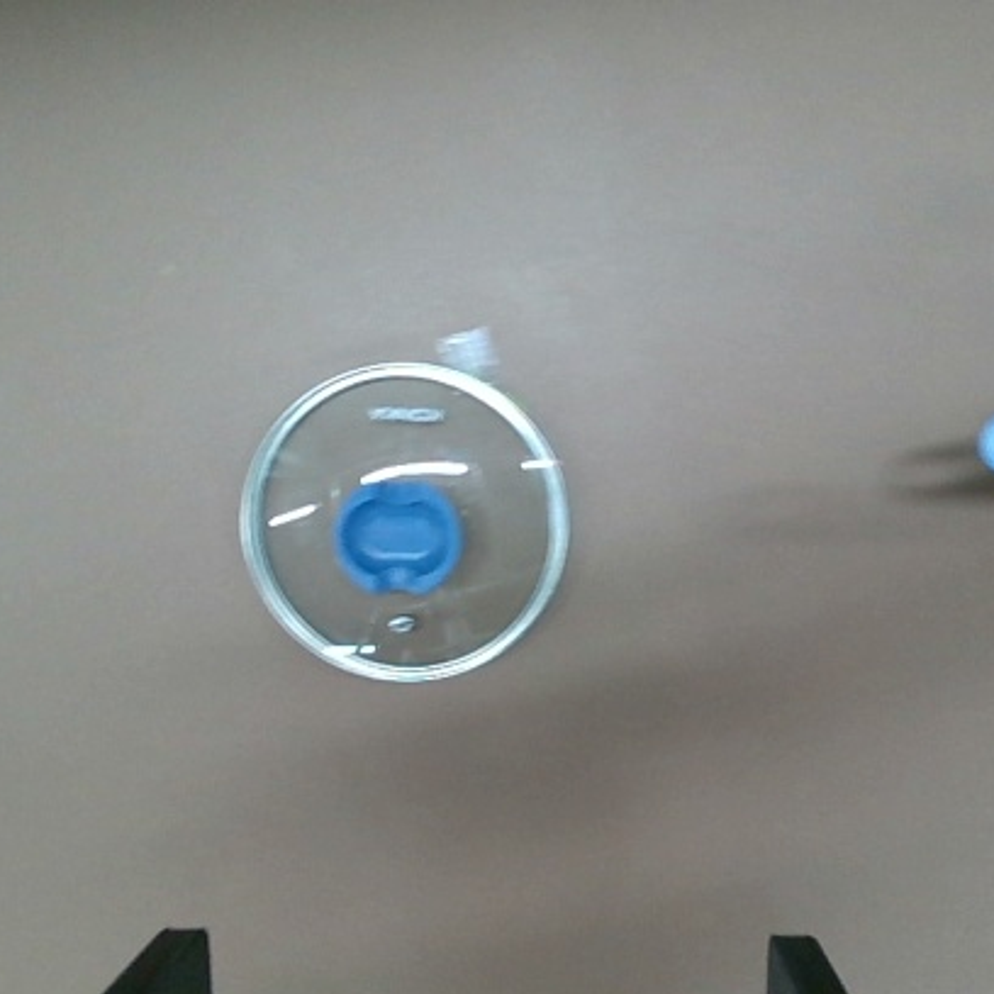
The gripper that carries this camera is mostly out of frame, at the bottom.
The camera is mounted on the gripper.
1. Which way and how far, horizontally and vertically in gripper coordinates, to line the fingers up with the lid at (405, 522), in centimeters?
Shift 6 cm to the left and 7 cm up.
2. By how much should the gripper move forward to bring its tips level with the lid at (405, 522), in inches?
Around 12 in to go.
